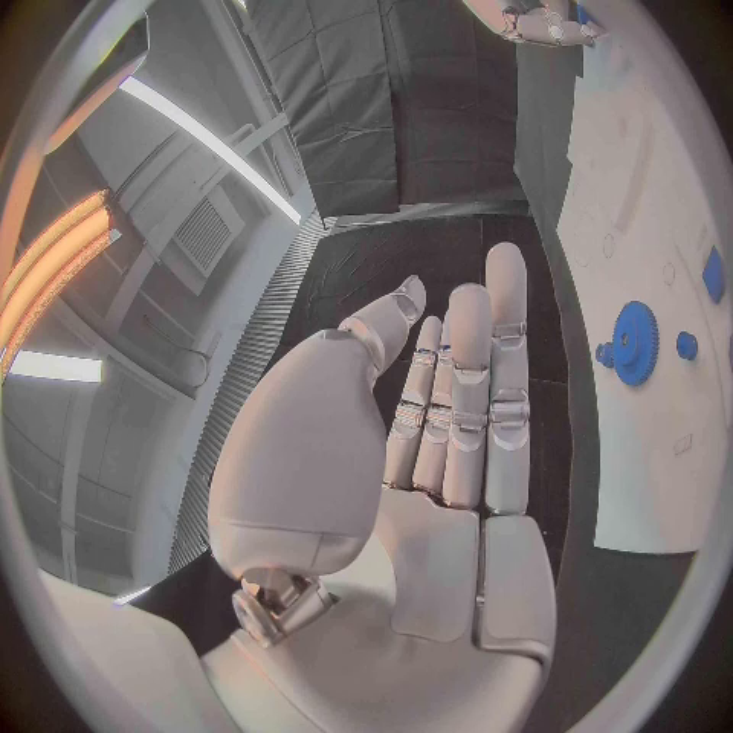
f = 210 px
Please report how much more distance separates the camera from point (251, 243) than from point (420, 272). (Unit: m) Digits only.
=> 0.84
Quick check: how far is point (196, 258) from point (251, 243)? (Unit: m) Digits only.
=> 0.60
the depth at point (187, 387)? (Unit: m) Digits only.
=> 1.21
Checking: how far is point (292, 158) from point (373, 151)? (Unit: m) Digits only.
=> 1.99
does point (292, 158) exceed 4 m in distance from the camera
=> No
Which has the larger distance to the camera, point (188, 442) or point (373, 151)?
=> point (188, 442)
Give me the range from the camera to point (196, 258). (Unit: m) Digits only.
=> 1.29
